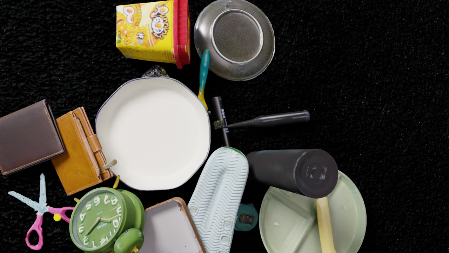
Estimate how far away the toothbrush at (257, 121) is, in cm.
66.0
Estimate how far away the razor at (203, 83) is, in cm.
64.1
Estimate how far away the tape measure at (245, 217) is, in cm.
64.6
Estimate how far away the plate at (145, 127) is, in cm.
58.7
